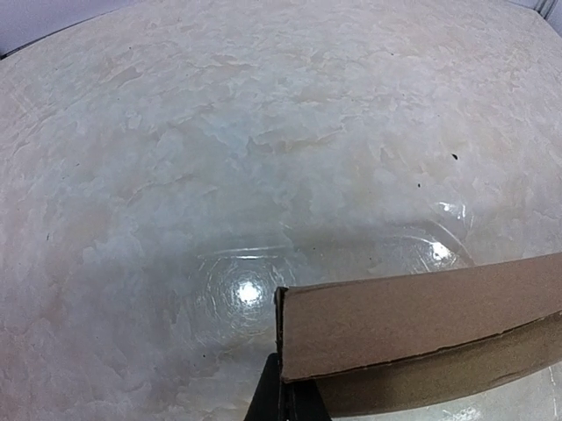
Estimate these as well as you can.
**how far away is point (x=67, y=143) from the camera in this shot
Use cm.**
It's about 25.7 centimetres away.

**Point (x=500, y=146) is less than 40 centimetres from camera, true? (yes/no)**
yes

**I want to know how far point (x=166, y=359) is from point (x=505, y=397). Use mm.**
Around 250 millimetres.

